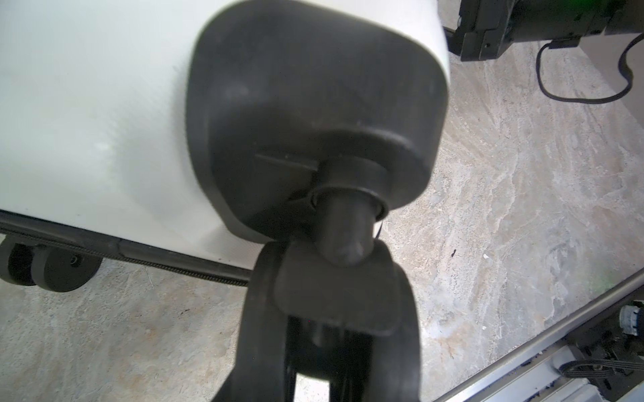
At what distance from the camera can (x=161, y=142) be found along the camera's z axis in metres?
0.061

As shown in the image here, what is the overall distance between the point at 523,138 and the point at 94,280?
607 millimetres

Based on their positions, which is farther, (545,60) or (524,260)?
(545,60)

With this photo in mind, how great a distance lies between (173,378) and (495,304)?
15.00 inches

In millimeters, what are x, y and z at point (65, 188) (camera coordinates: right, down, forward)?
(-80, -8, 73)

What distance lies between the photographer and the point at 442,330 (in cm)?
27.0

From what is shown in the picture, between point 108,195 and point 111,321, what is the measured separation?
241 mm

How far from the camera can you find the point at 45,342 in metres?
0.223

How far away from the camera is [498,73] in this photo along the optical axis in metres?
0.385

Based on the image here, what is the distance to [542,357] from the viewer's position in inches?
10.80

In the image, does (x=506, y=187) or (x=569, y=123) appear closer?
(x=506, y=187)

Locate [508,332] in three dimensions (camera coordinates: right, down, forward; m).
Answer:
(0.245, 0.138, 0.279)

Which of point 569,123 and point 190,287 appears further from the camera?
point 569,123

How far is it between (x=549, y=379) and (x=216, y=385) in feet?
1.271

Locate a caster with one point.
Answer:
[344, 236]

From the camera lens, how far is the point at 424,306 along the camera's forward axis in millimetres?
274

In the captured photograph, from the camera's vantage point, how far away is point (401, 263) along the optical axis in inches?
11.17

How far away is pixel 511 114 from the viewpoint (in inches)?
14.41
